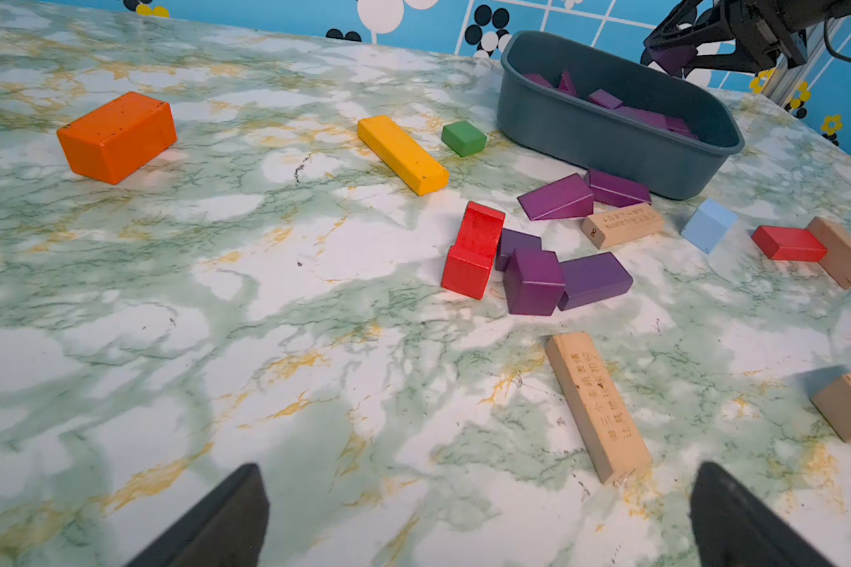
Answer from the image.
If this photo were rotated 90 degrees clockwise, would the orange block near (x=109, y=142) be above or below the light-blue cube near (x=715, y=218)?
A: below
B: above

B

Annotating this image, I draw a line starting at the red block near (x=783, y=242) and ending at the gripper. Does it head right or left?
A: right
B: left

B

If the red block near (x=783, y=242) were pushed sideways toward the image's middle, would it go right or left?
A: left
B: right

A

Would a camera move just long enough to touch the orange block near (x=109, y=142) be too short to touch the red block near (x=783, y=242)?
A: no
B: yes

B

